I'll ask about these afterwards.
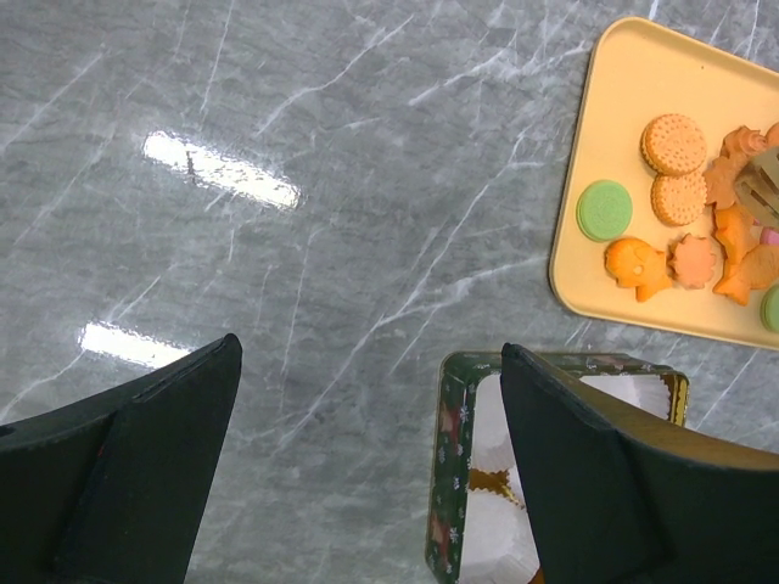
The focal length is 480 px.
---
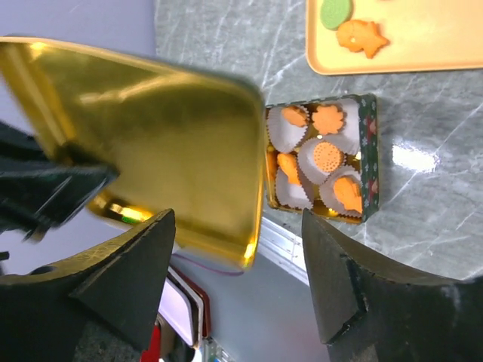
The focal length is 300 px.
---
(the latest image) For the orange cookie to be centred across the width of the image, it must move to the left.
